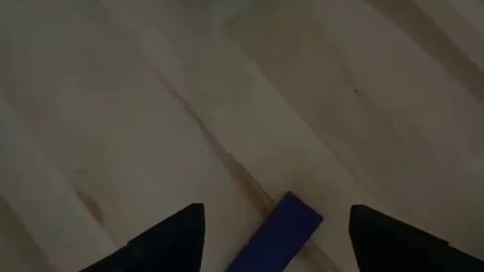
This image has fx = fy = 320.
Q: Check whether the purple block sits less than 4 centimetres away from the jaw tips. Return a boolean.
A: false
